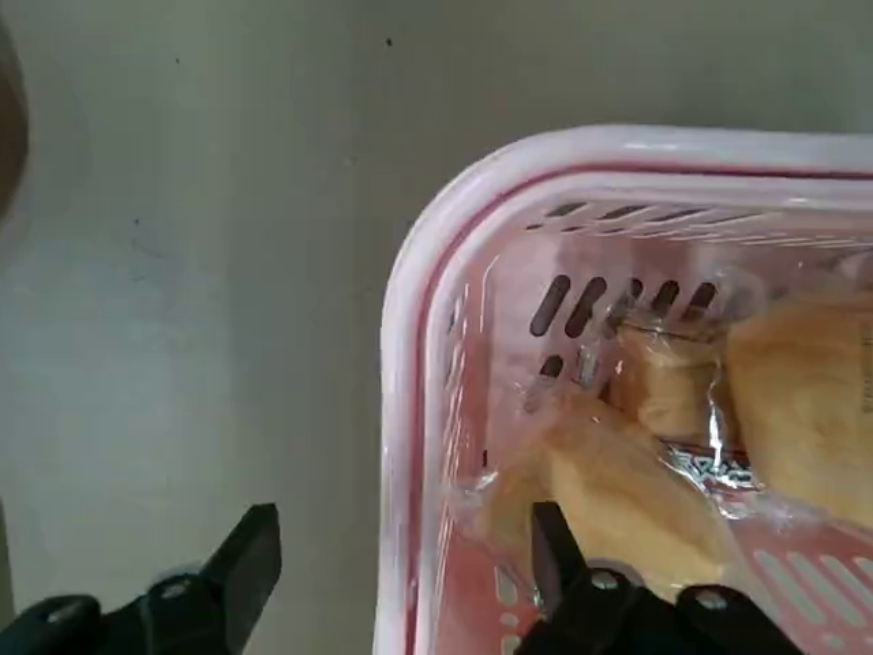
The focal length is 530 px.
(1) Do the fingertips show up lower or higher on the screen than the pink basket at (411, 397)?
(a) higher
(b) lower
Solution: b
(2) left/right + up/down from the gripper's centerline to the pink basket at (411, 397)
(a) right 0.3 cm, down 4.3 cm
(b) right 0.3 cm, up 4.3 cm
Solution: b
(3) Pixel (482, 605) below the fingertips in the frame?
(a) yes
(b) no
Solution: a
